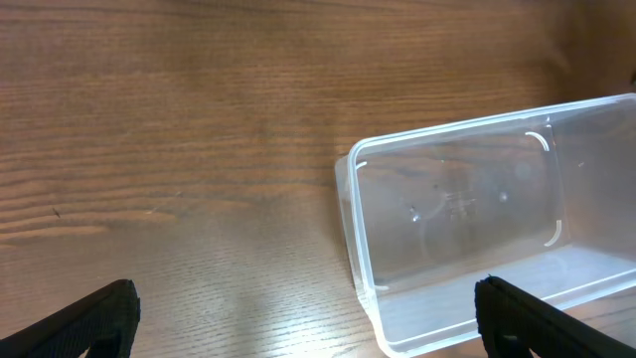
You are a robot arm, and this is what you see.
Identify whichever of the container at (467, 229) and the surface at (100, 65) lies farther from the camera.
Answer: container at (467, 229)
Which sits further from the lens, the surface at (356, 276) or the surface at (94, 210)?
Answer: surface at (356, 276)
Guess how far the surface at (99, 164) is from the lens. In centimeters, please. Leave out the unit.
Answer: 29.7
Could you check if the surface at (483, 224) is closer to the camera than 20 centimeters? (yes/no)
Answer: no
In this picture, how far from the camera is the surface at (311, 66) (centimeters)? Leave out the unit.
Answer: 34.5
